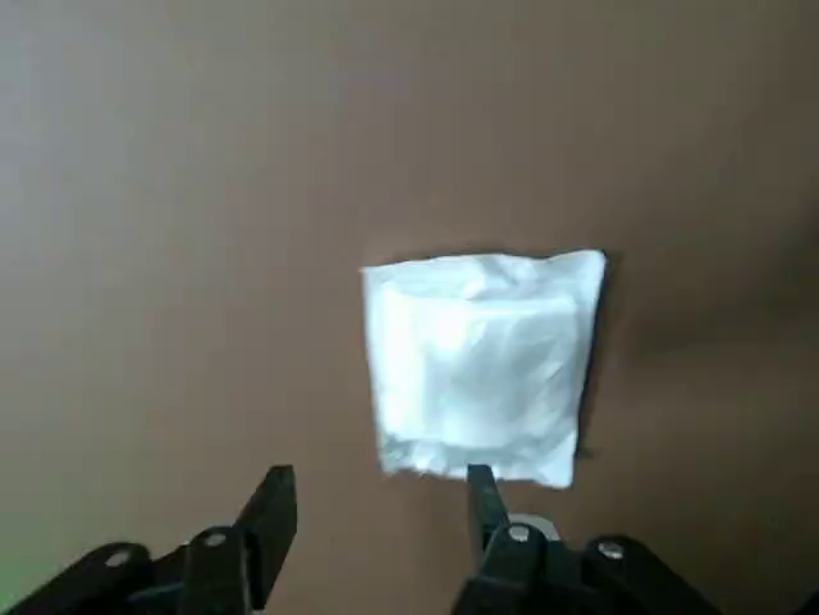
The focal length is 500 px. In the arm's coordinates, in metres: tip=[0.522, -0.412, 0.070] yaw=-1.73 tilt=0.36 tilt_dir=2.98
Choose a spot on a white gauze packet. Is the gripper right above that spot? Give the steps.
White gauze packet: at (479, 340)
Where the gripper would land: (390, 382)
Offset right in the picture ~ 0.034 m
Offset up in the picture ~ 0.023 m
Picture right, in the arm's axes = (cos(yaw), sin(yaw)) = (cos(-1.73), sin(-1.73)) = (-0.159, -0.987)
Picture up, in the arm's axes = (-sin(yaw), cos(yaw)) = (0.987, -0.159)
Move = offset right * picture right + offset up * picture up = 0.034 * (-0.159, -0.987) + 0.023 * (0.987, -0.159) = (0.017, -0.037) m
New position = tip + move = (0.522, -0.412) + (0.017, -0.037) = (0.539, -0.449) m
Length of the move = sqrt(0.017**2 + (-0.037)**2) = 0.041 m
Lined up (within 0.02 m)? 0.041 >= 0.02, so no
